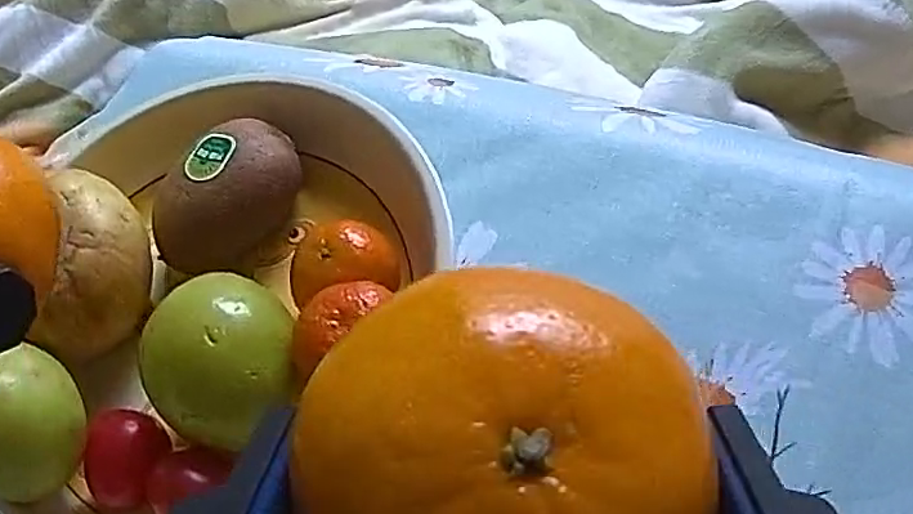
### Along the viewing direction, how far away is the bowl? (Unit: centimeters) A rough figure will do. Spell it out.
thirty centimetres

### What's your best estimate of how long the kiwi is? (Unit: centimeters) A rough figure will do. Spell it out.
seven centimetres

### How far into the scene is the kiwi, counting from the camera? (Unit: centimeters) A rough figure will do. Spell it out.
twenty-seven centimetres

